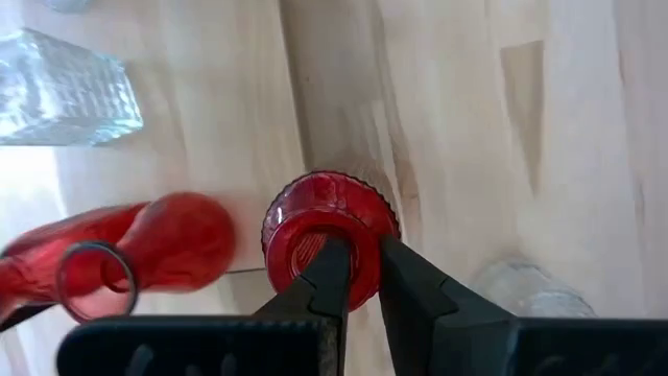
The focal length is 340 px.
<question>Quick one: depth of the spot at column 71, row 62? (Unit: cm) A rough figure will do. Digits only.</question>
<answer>20</answer>
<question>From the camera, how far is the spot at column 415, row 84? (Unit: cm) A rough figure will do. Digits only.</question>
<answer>27</answer>
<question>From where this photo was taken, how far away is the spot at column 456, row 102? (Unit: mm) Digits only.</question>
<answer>266</answer>
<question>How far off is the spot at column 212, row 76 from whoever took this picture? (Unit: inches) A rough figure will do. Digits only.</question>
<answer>10</answer>
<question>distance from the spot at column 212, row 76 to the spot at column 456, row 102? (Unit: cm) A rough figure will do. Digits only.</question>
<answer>19</answer>
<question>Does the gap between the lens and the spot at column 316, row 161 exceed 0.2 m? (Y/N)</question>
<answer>Y.</answer>
